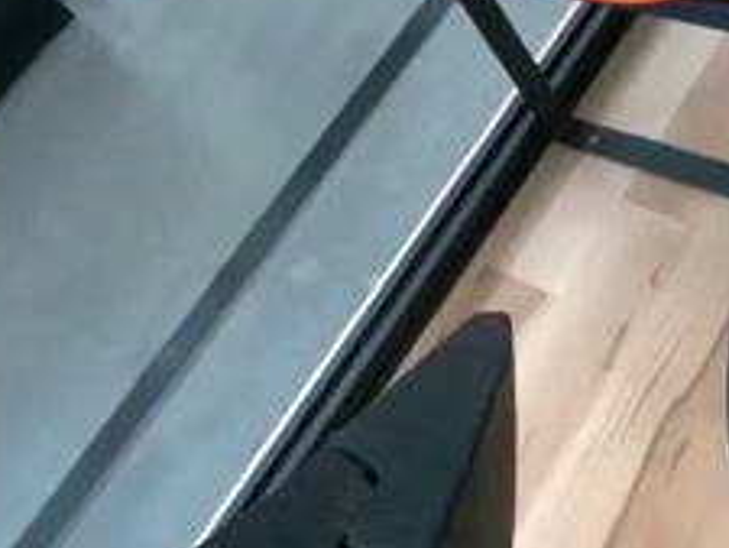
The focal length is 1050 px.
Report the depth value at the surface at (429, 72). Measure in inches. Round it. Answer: 74 in
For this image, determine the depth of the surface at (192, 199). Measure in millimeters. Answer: 2043 mm
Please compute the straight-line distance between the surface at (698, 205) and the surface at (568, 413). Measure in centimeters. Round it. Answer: 11 cm
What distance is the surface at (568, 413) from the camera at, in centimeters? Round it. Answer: 43 cm
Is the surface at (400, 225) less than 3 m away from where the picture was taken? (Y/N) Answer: Y
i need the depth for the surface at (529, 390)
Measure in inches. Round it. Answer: 17 in
